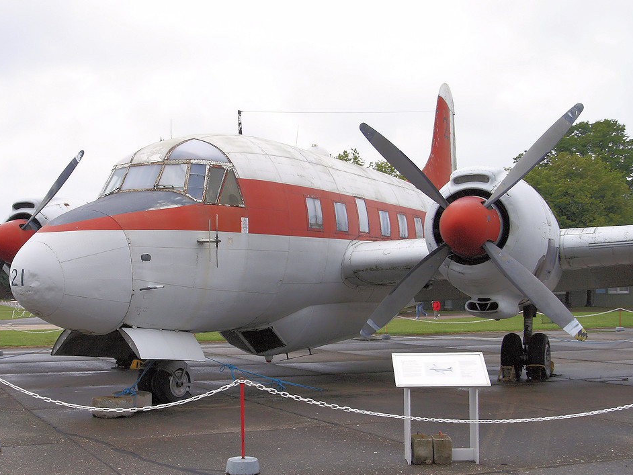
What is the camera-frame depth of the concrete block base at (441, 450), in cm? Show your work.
Edges: (441, 432), (443, 464)
True size across the view ≈ 32.4 cm
Size in pixels = √((443 − 441)² + (464 − 432)²) = 32 px
Focal length ≈ 680 px
Depth = focal length × true size ÷ size in pixels = 680 × 32.4 ÷ 32 = 688.5 cm
